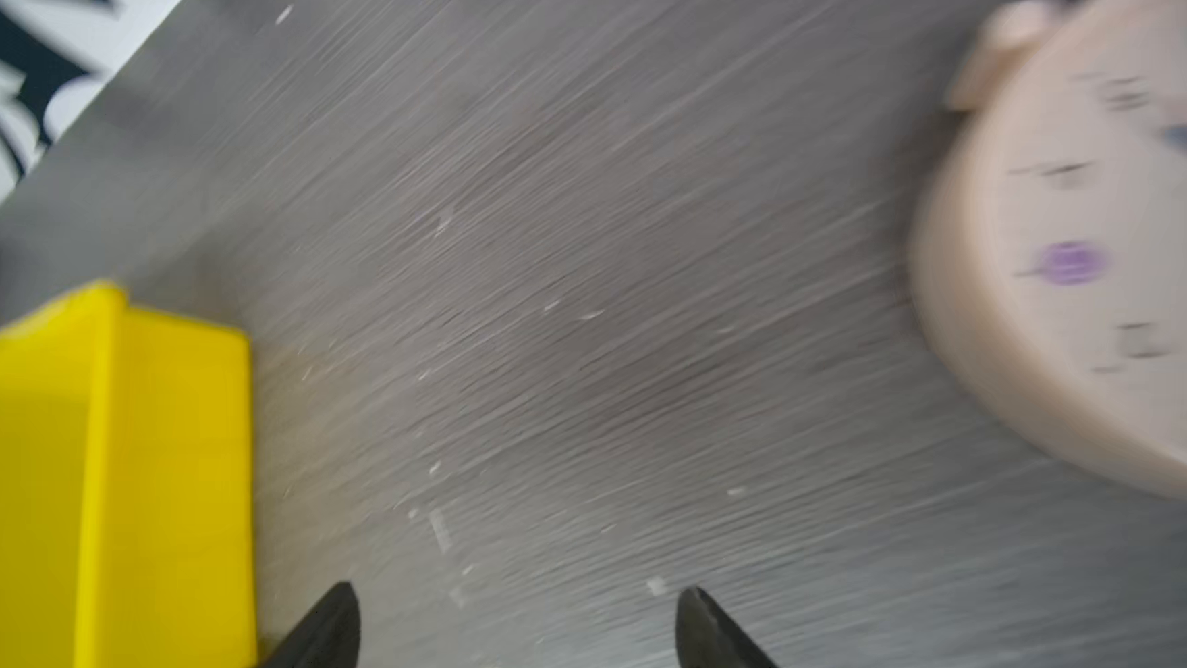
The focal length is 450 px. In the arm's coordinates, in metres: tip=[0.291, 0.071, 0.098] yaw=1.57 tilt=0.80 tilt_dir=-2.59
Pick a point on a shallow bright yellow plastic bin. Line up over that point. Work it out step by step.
Shallow bright yellow plastic bin: pixel (83, 637)
Spot straight below the gripper: (629, 528)
Offset right in the image: about -0.182 m
Offset up in the image: about -0.037 m
Image right, in the arm's axes = (cos(yaw), sin(yaw)) = (cos(1.57), sin(1.57)) = (0.001, 1.000)
Image up, in the arm's axes = (-sin(yaw), cos(yaw)) = (-1.000, 0.001)
Move = offset right * image right + offset up * image up = -0.182 * (0.001, 1.000) + (-0.037) * (-1.000, 0.001) = (0.037, -0.182) m
Target = tip + move = (0.291, 0.071) + (0.037, -0.182) = (0.328, -0.111) m
Length of the move = sqrt(0.037^2 + (-0.182)^2) = 0.186 m
Lined up already (within 0.02 m)? 0.186 >= 0.02, so no
